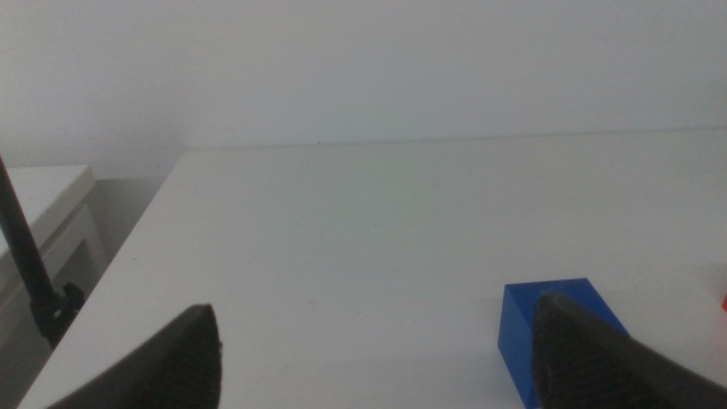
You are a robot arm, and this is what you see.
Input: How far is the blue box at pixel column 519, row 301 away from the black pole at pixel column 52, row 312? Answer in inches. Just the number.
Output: 15.2
